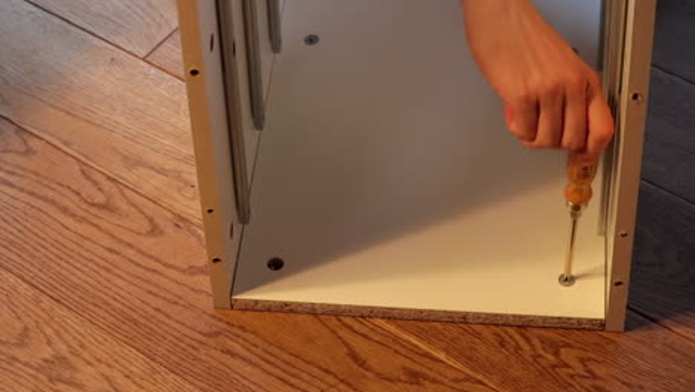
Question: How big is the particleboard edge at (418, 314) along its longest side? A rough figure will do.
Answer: roughly 1 foot

